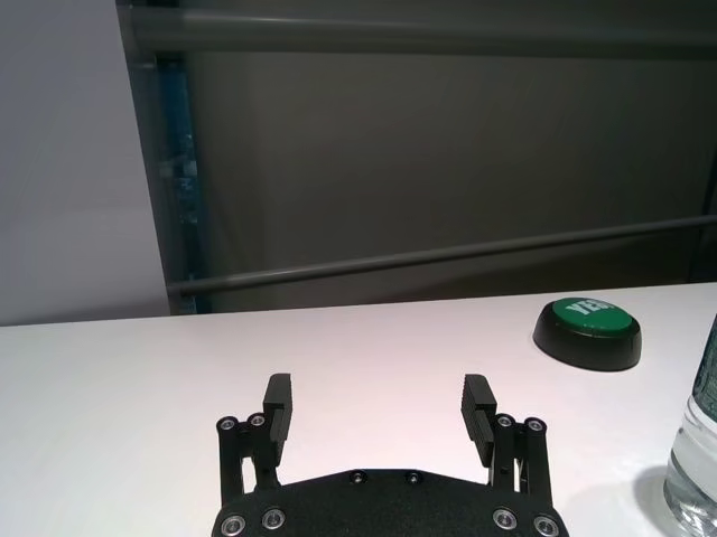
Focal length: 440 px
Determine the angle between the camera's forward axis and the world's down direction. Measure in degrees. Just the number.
70
